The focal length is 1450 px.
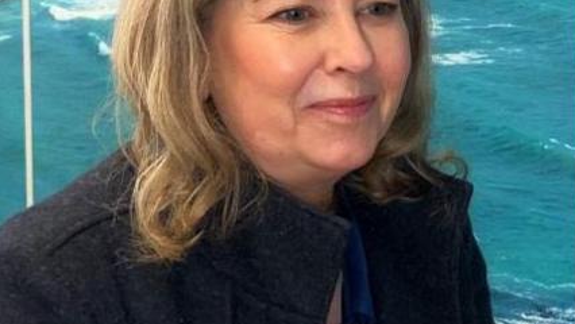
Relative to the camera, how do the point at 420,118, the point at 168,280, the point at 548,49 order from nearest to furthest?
the point at 168,280, the point at 420,118, the point at 548,49

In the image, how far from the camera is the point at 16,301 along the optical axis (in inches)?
46.4

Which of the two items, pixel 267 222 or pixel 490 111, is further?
pixel 490 111

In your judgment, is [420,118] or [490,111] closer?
[420,118]

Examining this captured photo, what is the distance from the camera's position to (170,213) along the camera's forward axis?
1.27 m

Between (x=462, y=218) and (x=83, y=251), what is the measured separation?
46 cm

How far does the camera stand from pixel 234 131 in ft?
4.36

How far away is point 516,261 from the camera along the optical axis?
235 cm

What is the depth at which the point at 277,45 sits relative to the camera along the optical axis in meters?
1.28

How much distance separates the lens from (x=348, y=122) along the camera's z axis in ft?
4.24

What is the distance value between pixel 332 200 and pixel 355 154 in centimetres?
17

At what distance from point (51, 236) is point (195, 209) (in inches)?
5.0

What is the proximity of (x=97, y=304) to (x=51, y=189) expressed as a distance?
6.63 feet

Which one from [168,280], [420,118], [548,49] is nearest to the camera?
[168,280]

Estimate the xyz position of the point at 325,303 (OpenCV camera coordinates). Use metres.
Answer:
(0.04, 0.13, 1.33)

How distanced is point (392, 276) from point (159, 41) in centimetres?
35

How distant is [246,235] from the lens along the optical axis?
4.34 ft

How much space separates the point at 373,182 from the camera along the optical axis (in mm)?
1486

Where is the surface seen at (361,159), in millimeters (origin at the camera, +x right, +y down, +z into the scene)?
(67, -2, 1313)

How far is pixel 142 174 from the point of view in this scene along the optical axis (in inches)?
50.9

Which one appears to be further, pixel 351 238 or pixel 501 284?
pixel 501 284

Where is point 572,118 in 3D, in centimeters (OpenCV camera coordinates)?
(45, -7, 226)

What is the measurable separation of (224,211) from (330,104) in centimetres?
13
